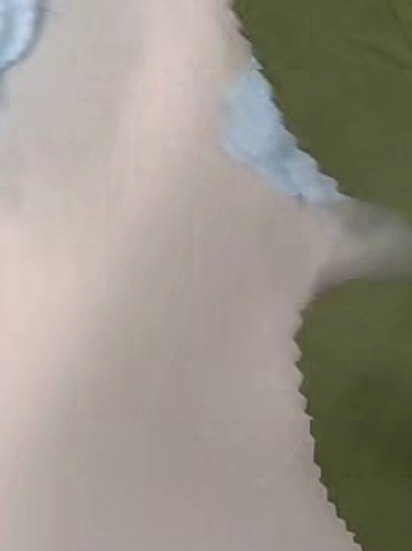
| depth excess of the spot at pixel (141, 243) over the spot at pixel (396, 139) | 8 cm |
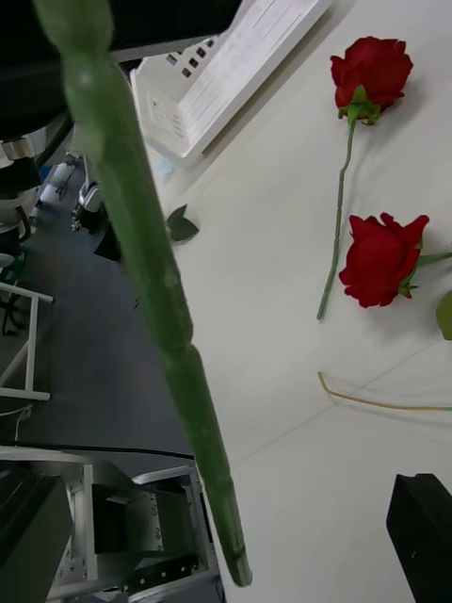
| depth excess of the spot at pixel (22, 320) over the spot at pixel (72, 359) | 104 cm |
